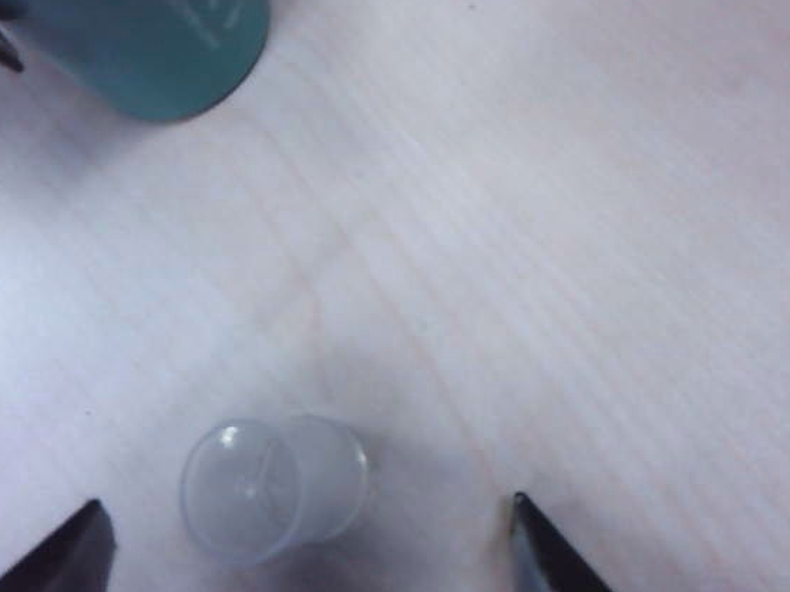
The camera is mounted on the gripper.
tool tip to the sprayer at <150, 22>: 87 mm
